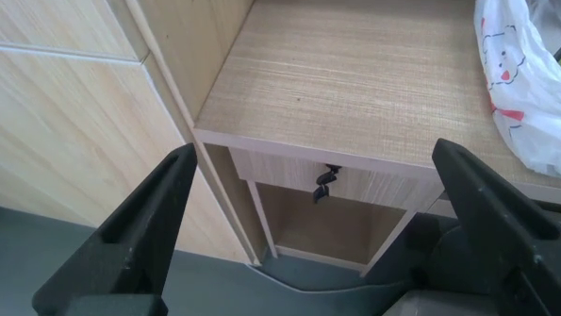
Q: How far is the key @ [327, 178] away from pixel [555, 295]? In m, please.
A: 0.300 m
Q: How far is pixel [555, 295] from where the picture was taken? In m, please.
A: 0.068 m
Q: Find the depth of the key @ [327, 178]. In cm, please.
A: 36.7 cm
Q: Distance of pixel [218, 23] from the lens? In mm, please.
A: 377 mm
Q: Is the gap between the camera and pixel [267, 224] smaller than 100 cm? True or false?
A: True
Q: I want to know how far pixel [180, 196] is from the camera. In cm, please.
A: 11.1 cm
